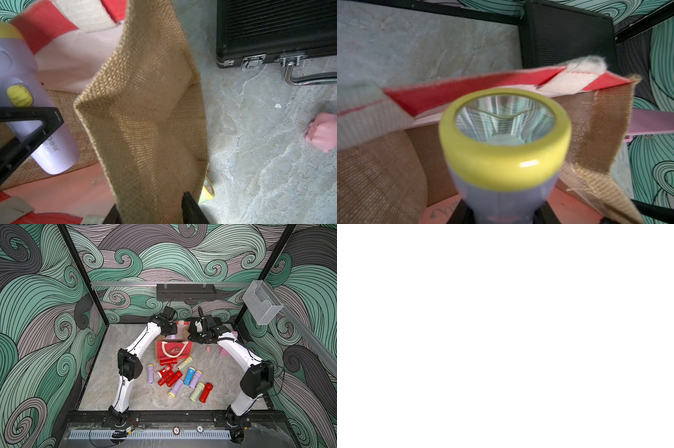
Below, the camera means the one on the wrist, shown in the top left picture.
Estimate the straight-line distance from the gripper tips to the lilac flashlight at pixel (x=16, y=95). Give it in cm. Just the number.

13.4

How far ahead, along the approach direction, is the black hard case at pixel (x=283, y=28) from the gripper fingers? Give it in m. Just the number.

0.153

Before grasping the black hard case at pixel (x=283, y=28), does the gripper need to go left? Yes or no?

no

